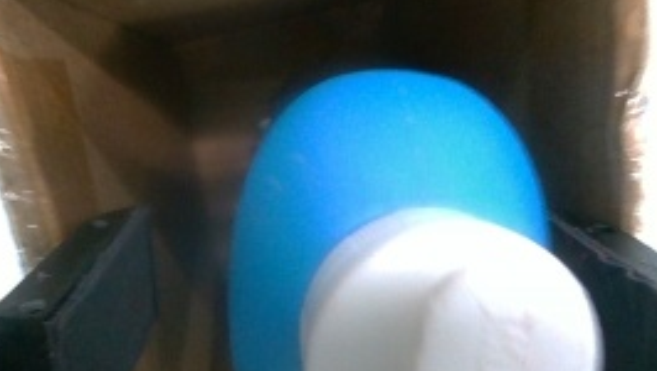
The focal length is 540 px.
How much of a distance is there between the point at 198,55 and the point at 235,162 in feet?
0.16

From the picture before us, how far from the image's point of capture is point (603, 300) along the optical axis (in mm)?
78

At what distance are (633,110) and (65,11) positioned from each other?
10.4cm

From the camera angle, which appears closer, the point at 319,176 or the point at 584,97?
the point at 319,176

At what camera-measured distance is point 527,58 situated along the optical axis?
11.4 cm

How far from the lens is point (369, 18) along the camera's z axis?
9.06 inches

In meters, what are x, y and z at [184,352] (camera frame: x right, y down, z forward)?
(-0.043, 0.050, 0.155)

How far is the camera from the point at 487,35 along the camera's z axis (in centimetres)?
12.9

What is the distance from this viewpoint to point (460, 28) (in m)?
0.14

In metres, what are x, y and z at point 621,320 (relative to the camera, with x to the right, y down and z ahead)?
(0.040, 0.019, 0.076)

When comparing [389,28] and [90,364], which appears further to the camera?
[389,28]

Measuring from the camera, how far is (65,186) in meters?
0.08

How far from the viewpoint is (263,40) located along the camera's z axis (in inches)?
9.06

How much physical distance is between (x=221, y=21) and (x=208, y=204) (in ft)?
0.28

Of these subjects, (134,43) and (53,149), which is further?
(134,43)

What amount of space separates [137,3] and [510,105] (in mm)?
88

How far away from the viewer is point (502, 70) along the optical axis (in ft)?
0.41

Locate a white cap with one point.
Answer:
[396, 302]
